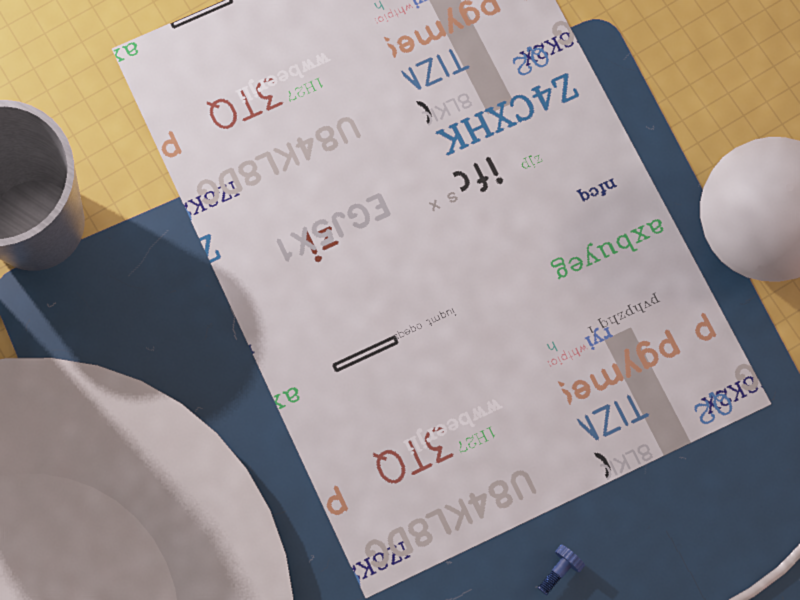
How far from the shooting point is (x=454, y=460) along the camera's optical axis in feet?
2.561

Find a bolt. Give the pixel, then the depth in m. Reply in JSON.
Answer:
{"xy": [561, 568], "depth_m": 0.759}

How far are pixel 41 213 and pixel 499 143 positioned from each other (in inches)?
8.81

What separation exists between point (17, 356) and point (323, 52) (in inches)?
8.26

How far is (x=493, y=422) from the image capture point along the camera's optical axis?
78.5cm

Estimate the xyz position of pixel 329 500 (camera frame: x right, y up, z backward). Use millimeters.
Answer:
(-33, -93, -776)

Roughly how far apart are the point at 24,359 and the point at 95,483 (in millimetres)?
66

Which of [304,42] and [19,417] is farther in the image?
[304,42]

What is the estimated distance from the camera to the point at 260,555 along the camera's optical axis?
0.757 metres

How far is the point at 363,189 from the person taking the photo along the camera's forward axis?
0.812 metres

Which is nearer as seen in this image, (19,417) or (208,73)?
(19,417)

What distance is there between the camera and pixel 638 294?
799 millimetres

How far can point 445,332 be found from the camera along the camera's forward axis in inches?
31.31

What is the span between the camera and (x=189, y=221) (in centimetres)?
80.9

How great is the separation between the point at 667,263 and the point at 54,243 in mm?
288

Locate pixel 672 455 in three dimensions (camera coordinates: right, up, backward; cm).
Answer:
(12.7, -7.2, -78.1)

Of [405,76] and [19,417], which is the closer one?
[19,417]

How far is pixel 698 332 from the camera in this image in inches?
31.30
